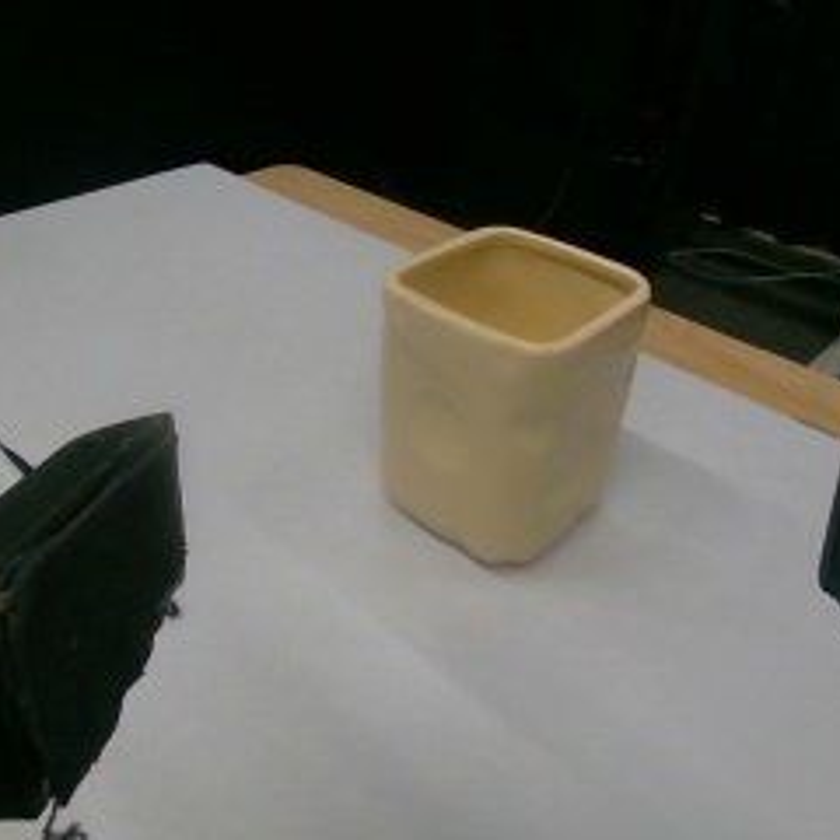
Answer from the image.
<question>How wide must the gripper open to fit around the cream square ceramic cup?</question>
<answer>9.8 cm</answer>
